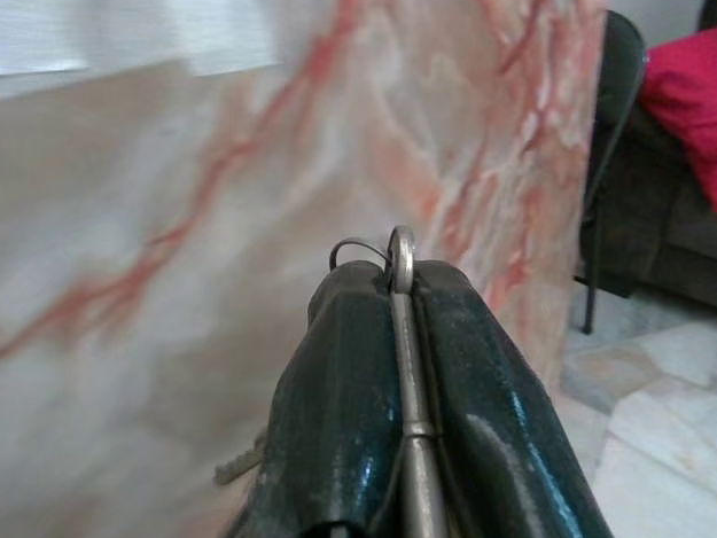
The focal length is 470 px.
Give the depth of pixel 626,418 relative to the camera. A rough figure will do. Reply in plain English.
It's 39 inches away.
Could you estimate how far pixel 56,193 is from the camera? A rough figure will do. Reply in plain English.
Approximately 5 inches.
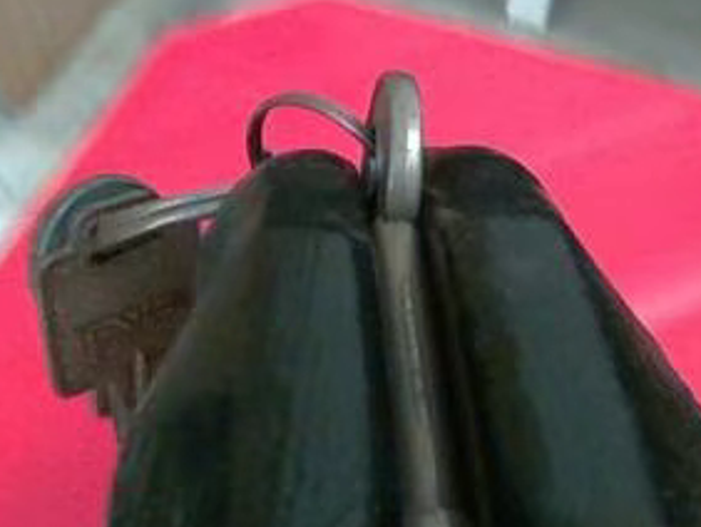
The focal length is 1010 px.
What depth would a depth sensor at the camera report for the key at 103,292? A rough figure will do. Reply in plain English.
About 5 inches.
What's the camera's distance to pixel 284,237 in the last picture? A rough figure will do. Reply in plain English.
I'd say 3 inches.
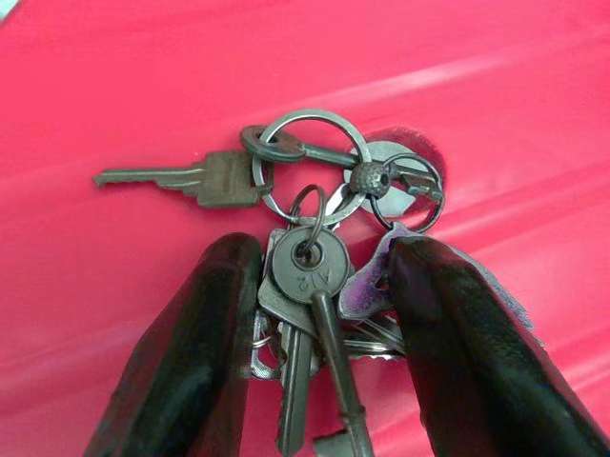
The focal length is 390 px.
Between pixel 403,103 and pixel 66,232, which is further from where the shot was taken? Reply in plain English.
Pixel 403,103 is further away.
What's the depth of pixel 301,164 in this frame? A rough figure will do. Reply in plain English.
Estimated at 4 inches.
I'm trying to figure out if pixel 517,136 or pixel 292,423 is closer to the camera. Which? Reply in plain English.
Looks like pixel 292,423.
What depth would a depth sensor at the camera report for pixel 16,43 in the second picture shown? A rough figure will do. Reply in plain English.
About 31 inches from the camera.
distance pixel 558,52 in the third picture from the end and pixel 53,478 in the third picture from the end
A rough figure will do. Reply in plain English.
Roughly 17 inches.
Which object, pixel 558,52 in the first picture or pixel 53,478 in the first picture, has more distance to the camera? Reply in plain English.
Looks like pixel 558,52 in the first picture.
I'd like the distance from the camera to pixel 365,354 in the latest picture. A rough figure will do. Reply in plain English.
Close to 4 inches.
